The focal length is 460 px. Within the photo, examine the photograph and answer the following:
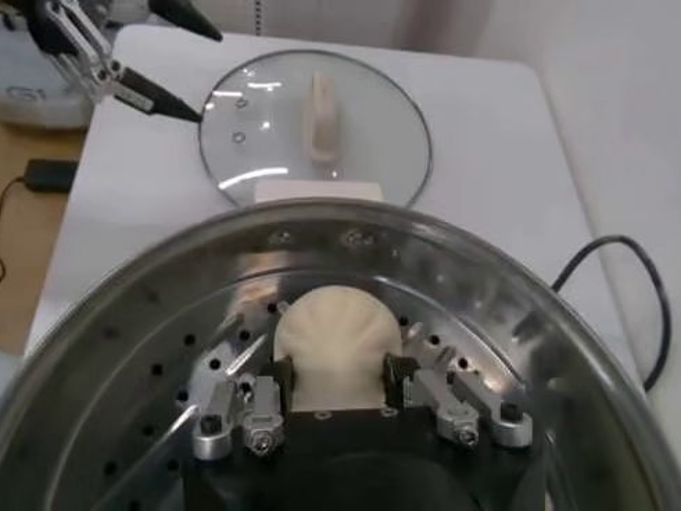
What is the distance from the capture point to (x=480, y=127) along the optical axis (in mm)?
609

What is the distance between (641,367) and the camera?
1.560ft

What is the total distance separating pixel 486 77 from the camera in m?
0.657

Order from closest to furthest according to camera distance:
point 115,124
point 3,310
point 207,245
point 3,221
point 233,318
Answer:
point 207,245
point 233,318
point 115,124
point 3,310
point 3,221

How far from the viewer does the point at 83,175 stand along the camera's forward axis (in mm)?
488

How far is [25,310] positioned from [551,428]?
1.260m

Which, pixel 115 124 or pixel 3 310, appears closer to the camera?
pixel 115 124

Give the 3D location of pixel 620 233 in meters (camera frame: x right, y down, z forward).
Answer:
(0.307, -0.023, 0.517)

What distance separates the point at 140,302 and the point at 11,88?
1.483 metres

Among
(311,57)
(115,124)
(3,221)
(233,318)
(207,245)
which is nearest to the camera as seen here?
(207,245)

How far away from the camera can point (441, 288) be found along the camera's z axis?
27.3 centimetres

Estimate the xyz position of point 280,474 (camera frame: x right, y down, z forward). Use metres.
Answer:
(-0.018, 0.064, 0.132)

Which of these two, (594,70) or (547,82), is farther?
(547,82)

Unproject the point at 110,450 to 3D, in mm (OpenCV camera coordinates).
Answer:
(-117, 99, 223)

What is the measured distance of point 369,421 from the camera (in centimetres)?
15.7

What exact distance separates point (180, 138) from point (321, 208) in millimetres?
355

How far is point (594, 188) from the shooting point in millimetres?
560

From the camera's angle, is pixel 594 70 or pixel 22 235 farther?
pixel 22 235

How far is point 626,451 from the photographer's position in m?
0.224

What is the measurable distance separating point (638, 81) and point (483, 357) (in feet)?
1.349

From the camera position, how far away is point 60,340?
0.726ft

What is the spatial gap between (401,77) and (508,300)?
0.454m

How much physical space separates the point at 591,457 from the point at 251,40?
1.959 feet
